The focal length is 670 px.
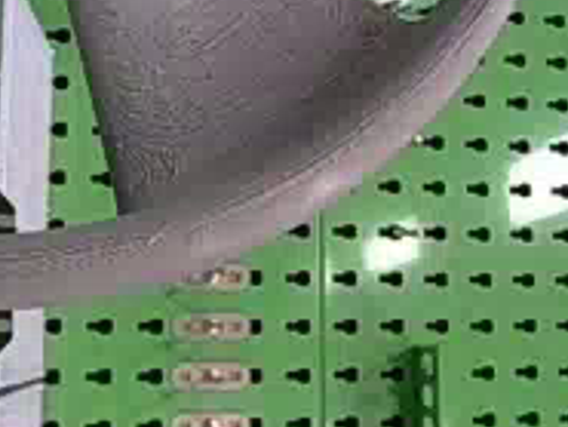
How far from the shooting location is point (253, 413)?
0.628 metres

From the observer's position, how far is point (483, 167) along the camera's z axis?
2.312ft

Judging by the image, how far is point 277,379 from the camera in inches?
25.11

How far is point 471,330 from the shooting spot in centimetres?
67.5

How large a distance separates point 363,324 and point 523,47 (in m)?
0.348

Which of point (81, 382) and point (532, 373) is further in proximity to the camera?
point (532, 373)

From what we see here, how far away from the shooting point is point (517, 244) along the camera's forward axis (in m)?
0.695

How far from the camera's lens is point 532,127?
0.720 meters

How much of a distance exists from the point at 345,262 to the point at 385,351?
0.321 feet

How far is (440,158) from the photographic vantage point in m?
0.700

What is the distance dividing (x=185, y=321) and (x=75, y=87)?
0.254 m

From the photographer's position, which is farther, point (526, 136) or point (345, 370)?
point (526, 136)

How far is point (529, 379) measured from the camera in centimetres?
67.9

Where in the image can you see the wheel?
(164, 250)

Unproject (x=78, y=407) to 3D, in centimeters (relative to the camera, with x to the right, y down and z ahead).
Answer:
(-19.3, 18.2, 60.8)

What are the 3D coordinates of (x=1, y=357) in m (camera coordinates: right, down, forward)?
(-0.208, 0.107, 0.479)

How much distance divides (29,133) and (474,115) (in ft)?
1.454

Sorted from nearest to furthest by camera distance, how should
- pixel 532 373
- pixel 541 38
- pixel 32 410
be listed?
pixel 32 410 < pixel 532 373 < pixel 541 38
